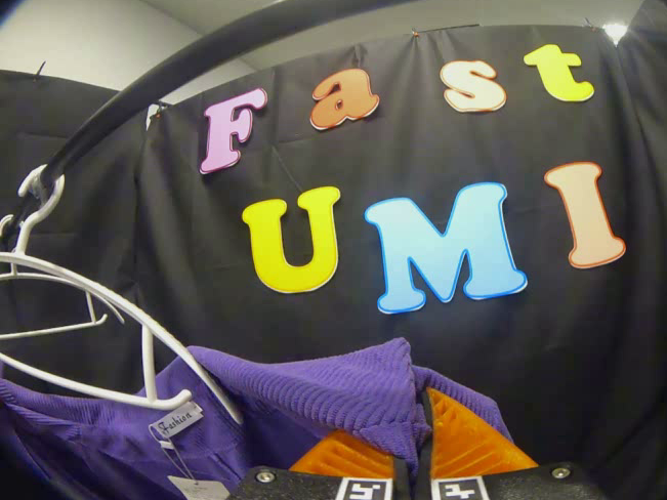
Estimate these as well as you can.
The camera's distance to the spot at (378, 106) comes out to 35.1 in.
The distance between the lens and the spot at (575, 42) is 26.4 in.
The spot at (486, 384) has a depth from the camera of 26.7 in.
The camera sees the spot at (543, 27) at a depth of 28.6 in.
The distance from the camera to the spot at (512, 231) is 27.3 in.
